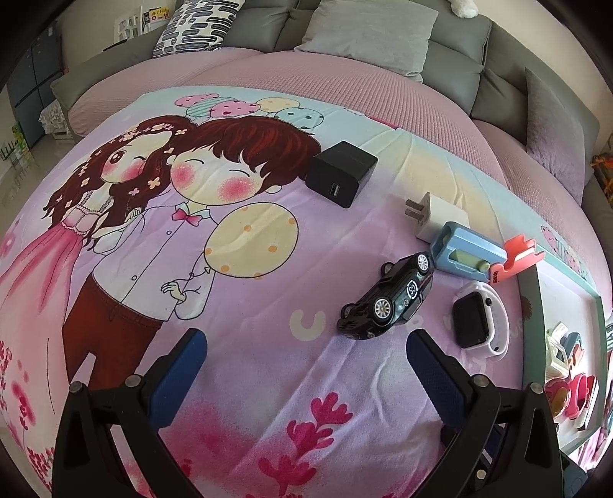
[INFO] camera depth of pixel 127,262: 0.134 m
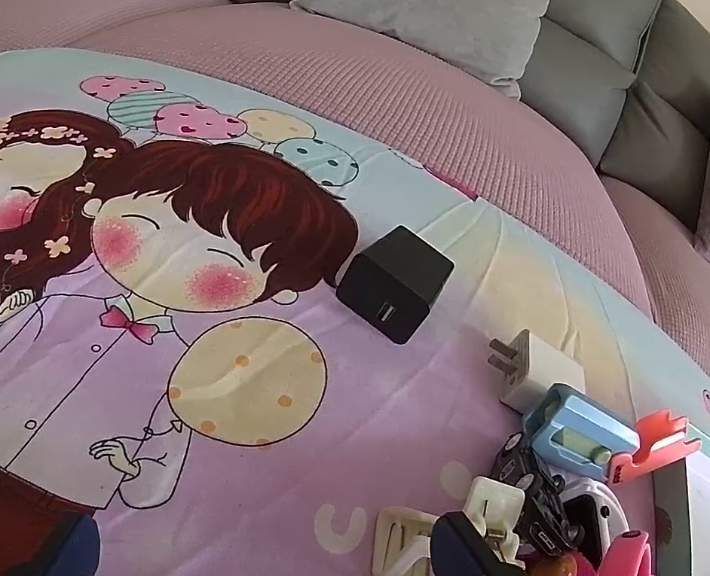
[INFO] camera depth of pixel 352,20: 0.681 m
